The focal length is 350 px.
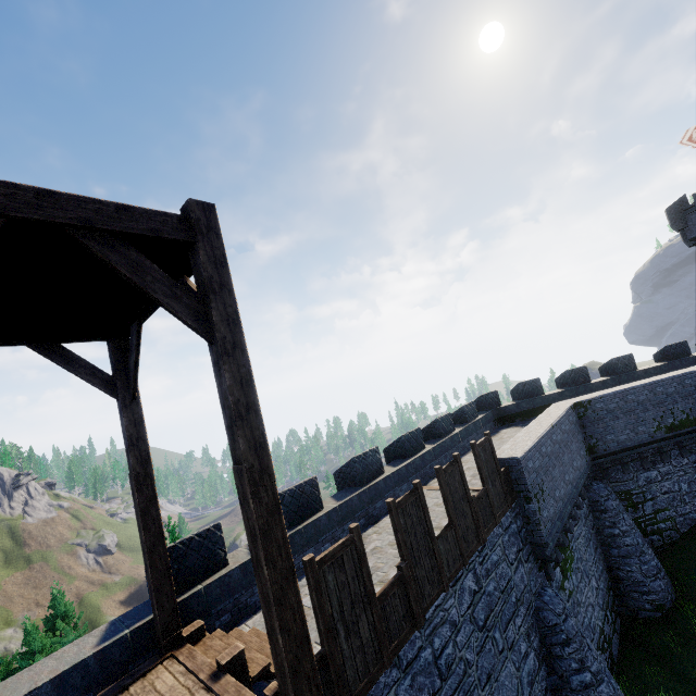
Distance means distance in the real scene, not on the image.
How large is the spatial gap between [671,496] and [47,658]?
75.4 feet

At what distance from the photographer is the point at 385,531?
10.1 metres

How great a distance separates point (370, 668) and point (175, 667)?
3073mm

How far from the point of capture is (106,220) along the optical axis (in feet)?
10.7

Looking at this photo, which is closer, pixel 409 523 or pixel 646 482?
pixel 409 523

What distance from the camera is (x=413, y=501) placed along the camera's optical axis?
7109 mm

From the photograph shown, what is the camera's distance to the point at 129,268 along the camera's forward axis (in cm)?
335

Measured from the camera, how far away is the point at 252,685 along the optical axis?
5621 mm

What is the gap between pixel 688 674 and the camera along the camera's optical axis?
38.0ft

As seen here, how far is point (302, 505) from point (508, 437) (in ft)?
38.7

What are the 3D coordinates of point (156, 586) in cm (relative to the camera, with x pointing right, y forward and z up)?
(-328, 595, -408)

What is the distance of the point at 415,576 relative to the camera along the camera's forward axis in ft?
21.6

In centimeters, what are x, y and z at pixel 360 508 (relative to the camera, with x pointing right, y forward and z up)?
(39, 1072, -494)

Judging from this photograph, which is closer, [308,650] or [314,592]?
[308,650]

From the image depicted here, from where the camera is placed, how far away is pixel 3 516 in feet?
250

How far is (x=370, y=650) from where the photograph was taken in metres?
5.44

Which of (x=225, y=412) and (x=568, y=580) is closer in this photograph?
(x=225, y=412)

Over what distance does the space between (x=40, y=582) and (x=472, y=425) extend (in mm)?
93527

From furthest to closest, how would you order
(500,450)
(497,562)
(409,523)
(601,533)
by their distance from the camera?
(601,533)
(500,450)
(497,562)
(409,523)

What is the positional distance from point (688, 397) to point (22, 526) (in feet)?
364

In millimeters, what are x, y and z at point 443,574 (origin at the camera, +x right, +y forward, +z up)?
(1939, 7090, -4619)

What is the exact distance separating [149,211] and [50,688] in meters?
7.35

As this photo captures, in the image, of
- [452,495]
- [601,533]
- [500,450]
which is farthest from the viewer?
[601,533]
